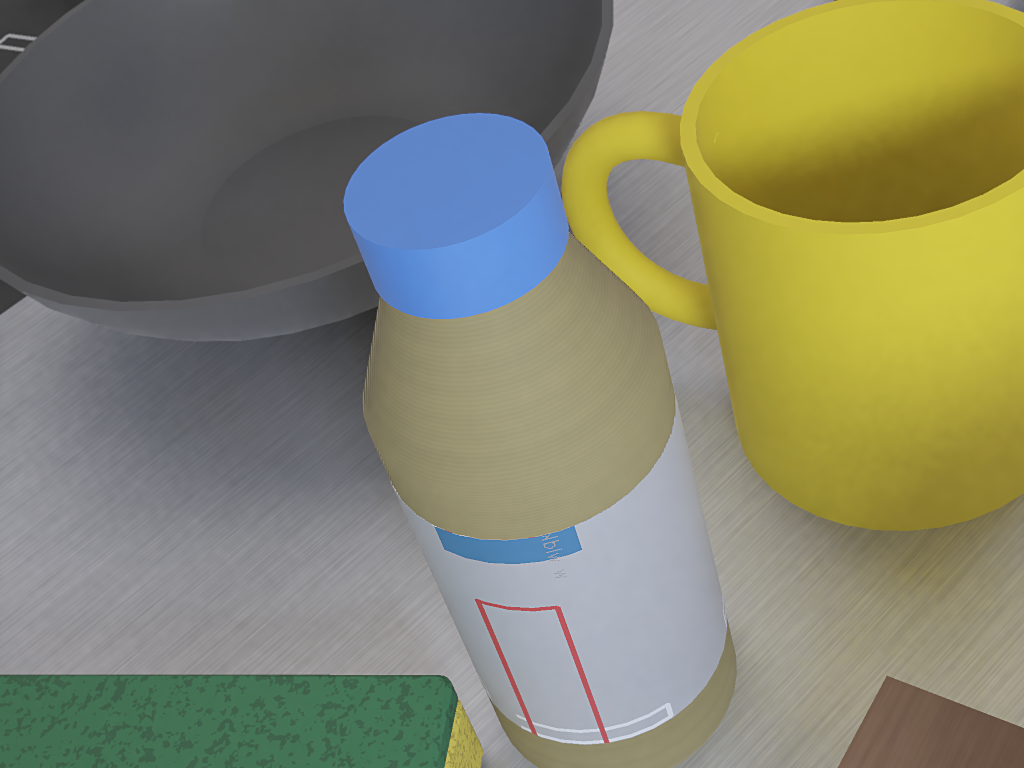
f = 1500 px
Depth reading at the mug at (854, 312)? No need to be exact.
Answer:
0.26 metres.
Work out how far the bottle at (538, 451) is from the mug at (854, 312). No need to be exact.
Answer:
0.08 metres.
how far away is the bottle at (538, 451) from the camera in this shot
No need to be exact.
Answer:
0.22 metres.
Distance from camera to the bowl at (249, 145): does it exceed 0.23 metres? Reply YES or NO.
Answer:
YES.
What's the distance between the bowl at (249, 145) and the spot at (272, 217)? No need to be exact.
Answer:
0.04 metres.
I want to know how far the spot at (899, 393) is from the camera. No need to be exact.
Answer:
0.28 metres.
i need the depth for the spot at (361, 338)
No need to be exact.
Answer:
0.39 metres.
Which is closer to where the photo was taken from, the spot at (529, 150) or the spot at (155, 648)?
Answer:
The spot at (529, 150).
